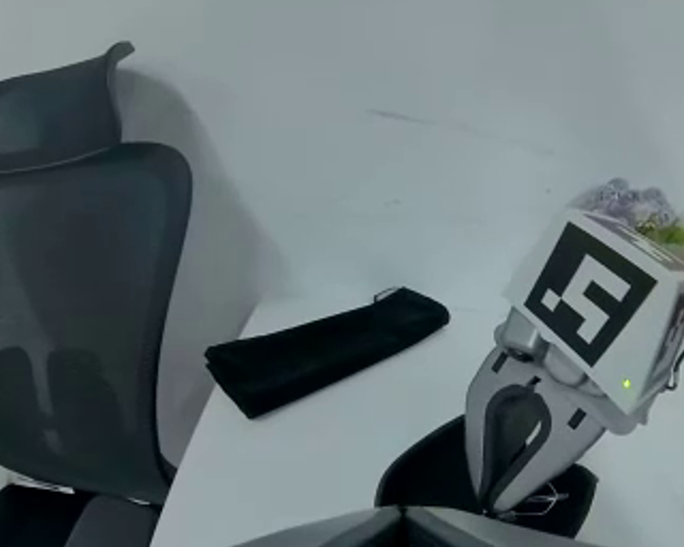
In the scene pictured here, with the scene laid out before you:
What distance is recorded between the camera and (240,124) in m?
0.48

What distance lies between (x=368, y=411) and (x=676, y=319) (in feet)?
0.88

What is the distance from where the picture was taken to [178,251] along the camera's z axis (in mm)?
391

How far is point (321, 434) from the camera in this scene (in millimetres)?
268

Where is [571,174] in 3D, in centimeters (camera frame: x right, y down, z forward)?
(38.7, -19.4, 48.2)

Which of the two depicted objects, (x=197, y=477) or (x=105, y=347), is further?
(x=105, y=347)

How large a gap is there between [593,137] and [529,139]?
0.427 ft

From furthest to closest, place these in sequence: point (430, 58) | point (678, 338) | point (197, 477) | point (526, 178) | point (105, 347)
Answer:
point (526, 178), point (430, 58), point (105, 347), point (197, 477), point (678, 338)

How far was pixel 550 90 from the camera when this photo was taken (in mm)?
441

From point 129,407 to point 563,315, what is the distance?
0.51 m

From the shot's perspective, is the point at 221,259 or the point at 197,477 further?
the point at 221,259

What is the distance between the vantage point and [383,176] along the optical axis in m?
0.50

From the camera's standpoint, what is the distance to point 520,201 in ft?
1.65

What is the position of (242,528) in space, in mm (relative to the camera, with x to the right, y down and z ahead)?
(-76, 167, 175)

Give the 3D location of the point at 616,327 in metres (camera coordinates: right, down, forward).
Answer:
(0.120, 0.018, 0.109)

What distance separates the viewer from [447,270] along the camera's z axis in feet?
1.79

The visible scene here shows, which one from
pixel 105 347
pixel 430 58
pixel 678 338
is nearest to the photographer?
pixel 678 338

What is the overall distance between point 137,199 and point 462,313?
0.52 m

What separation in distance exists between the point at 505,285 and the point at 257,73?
1.740 feet

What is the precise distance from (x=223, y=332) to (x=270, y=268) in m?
0.15

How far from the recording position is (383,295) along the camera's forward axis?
0.56 meters

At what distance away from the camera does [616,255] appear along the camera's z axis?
112 mm

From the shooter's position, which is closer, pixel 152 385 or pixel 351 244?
pixel 152 385
